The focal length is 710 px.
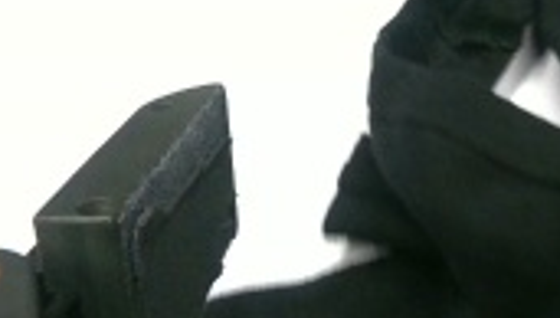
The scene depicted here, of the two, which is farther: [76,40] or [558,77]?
[76,40]

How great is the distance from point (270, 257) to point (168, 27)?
0.117m

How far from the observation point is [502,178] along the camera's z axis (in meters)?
0.194

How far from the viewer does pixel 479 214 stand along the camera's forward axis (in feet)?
0.618

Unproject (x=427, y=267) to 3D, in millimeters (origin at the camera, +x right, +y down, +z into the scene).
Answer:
(41, 30, 194)

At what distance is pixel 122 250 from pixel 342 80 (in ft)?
0.581

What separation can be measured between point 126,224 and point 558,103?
16.8 centimetres

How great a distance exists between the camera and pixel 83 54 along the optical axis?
298mm

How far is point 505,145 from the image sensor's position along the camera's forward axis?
19.7 centimetres

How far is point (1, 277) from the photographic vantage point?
0.078m

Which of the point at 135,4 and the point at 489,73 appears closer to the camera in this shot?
the point at 489,73

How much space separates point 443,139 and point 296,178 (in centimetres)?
5.1

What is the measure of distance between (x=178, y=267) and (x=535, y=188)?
0.421 ft

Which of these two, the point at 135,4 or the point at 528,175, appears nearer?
the point at 528,175

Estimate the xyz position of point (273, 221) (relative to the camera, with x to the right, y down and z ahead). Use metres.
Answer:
(-0.001, 0.019, 0.223)

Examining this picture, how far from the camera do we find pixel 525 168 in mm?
192

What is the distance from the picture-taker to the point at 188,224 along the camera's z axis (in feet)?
0.312

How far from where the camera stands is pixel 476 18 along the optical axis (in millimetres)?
235

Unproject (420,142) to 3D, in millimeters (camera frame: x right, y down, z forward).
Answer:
(42, -5, 207)

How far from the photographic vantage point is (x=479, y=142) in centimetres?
20.0

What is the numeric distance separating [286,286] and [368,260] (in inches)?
0.97
